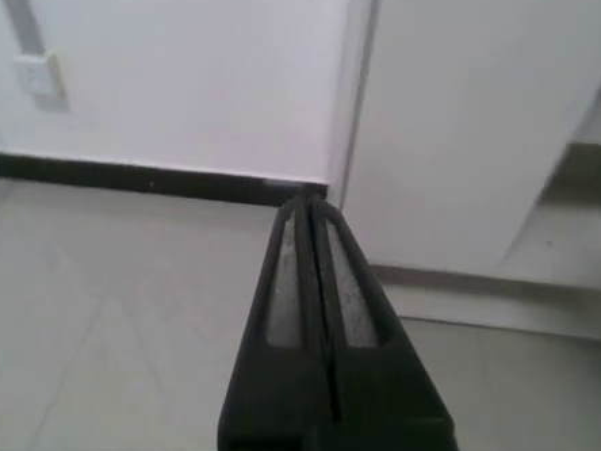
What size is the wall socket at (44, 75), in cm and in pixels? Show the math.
Physical size ≈ 6.9 cm
Endpoints: (18, 77), (60, 74)
Size in pixels = √((60 − 18)² + (77 − 74)²) = 42 px
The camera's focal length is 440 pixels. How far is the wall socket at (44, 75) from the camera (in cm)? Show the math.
Depth = focal length × physical size / size in pixels = 440 × 6.9 / 42 = 72.3 cm
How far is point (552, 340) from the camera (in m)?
0.69
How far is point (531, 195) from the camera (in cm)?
50.9
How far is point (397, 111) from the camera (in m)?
0.46
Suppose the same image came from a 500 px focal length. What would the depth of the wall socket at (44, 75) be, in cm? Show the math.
Depth = focal length × physical size / size in pixels = 500 × 6.9 / 42 = 82.1 cm
